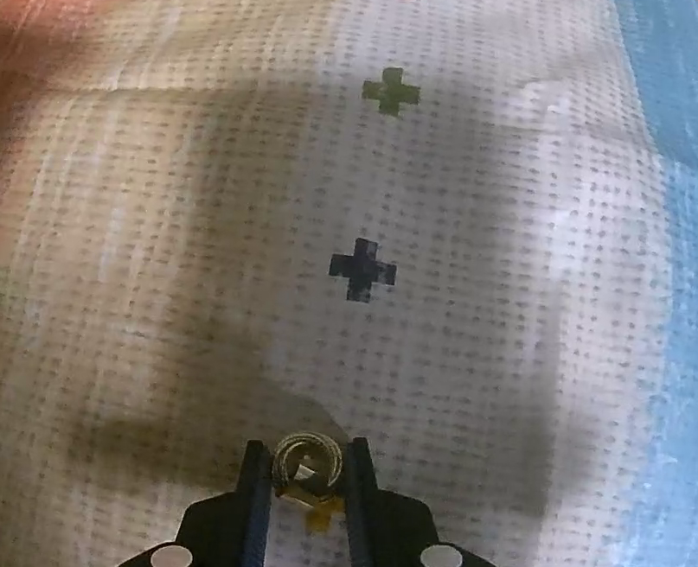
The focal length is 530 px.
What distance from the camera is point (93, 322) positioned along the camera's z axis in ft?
0.413

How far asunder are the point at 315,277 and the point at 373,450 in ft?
0.144

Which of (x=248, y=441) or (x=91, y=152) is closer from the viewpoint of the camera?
(x=248, y=441)

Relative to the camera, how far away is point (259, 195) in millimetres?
138

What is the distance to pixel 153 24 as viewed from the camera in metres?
0.160

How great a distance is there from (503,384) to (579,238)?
1.80 inches

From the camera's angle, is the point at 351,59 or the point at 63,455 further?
the point at 351,59

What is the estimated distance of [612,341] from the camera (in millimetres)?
126

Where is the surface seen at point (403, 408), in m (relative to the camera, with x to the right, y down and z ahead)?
(0.013, 0.029, 0.120)

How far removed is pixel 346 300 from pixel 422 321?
0.75 inches

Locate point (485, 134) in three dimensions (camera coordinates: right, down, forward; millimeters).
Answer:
(39, -43, 144)

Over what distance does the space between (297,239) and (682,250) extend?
11.1 cm

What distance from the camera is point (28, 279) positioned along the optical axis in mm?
129

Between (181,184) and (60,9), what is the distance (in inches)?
4.16

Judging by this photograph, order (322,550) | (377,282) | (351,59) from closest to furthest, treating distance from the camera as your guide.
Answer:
(322,550), (377,282), (351,59)

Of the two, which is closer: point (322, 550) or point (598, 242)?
point (322, 550)

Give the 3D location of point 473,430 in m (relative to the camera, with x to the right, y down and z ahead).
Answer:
(0.029, 0.034, 0.119)

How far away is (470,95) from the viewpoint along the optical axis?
0.489 feet

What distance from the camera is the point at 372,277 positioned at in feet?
0.429

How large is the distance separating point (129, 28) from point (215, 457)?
0.476ft

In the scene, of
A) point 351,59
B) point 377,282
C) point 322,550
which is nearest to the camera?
point 322,550

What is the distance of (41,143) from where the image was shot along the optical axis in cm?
14.3

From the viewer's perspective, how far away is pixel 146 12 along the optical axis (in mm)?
162
